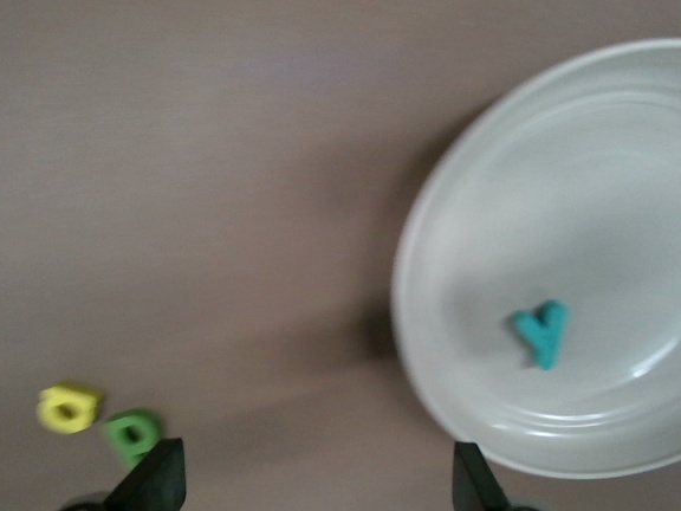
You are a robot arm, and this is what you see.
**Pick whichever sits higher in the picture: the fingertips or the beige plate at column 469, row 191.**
the beige plate at column 469, row 191

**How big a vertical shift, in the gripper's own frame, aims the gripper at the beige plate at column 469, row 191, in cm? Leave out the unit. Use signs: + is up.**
10

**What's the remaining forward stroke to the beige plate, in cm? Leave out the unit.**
5

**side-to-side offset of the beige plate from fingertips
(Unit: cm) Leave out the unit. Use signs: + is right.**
6

